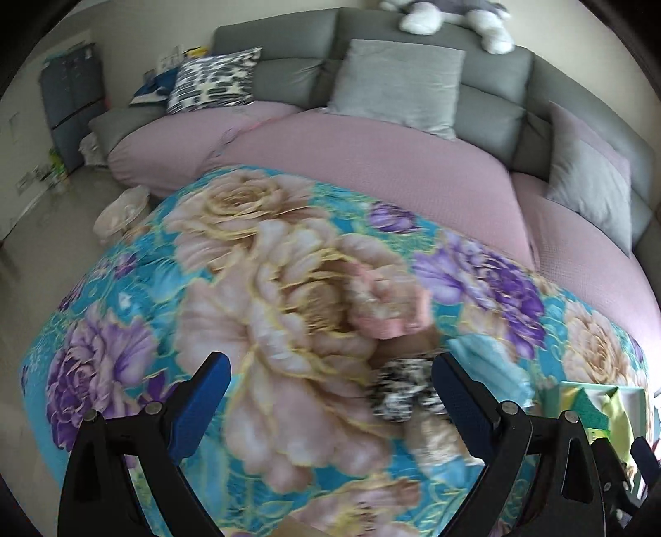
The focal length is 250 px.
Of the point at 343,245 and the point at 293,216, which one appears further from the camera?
the point at 293,216

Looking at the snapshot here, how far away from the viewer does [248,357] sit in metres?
0.22

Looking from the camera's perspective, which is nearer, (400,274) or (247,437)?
(247,437)

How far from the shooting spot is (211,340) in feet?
0.73

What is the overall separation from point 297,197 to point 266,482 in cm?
35.5

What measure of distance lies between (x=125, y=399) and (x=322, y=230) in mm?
305

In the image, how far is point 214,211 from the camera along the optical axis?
0.33m

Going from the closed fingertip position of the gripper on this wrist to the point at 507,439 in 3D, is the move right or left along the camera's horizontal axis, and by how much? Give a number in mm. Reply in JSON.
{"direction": "right", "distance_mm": 52}

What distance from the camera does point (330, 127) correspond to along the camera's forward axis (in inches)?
22.21

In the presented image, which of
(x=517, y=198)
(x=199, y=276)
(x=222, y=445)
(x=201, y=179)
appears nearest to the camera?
(x=222, y=445)

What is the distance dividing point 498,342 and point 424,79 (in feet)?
2.47

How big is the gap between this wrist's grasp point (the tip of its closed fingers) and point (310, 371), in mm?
94

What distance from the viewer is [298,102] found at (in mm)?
847

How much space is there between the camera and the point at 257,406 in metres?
0.19

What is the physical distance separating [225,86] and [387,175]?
86.4cm

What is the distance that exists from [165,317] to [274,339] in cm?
12.8

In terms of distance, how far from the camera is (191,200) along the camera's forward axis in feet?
1.14

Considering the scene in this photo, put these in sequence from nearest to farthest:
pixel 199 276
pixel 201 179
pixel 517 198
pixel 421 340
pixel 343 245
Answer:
pixel 421 340 < pixel 199 276 < pixel 343 245 < pixel 201 179 < pixel 517 198

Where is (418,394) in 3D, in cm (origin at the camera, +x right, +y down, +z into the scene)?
(6.5, 8.0, 16.6)

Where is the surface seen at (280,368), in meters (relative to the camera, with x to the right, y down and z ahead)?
(-0.043, 0.074, 0.214)

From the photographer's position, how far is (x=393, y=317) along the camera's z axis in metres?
0.21

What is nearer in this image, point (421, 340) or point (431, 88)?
point (421, 340)

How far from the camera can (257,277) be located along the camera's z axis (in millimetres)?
266

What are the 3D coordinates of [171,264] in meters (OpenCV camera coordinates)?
(-0.192, -0.024, 0.265)

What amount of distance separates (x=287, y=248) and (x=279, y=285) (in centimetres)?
5.2

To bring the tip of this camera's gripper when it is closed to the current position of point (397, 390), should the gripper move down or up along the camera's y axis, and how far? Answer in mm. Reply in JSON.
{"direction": "down", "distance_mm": 41}

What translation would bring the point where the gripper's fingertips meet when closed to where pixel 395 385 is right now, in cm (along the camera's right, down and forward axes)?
(4.8, 3.9, 4.1)
